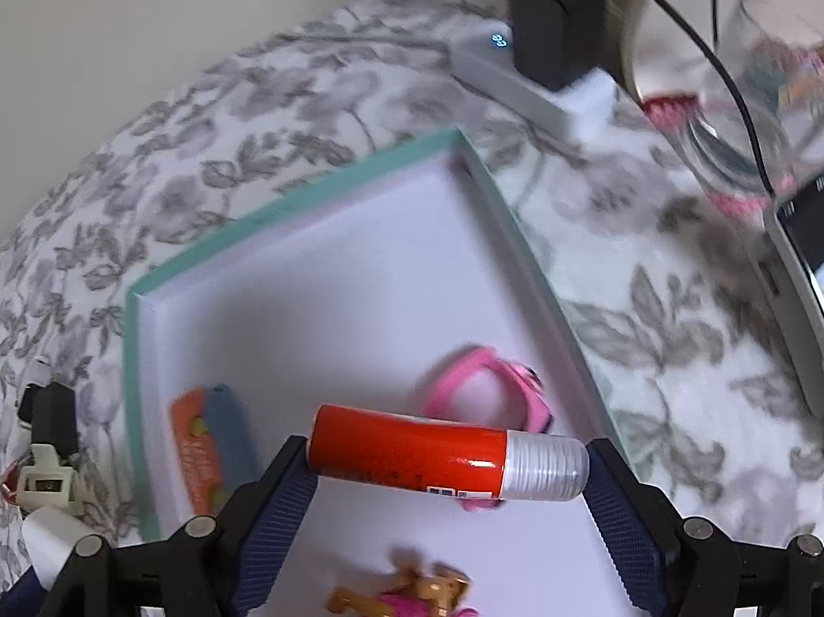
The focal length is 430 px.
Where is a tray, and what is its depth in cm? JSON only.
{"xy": [299, 200], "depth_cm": 21.8}
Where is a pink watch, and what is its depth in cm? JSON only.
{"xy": [499, 380], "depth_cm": 18.8}
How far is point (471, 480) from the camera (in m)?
0.10
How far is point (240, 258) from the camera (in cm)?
23.4
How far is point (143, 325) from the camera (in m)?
0.22
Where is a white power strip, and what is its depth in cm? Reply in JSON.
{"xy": [527, 90], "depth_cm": 22.3}
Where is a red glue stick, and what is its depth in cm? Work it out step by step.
Position in the image: (430, 456)
Edge pixels: (443, 496), (453, 422)
Span in pixels = sqrt((453 - 443)^2 + (496 - 422)^2) = 75 px
Physical span ≈ 1.9 cm
Distance from the camera = focal length * physical span / span in pixels = 430 * 1.9 / 75 = 10.9 cm
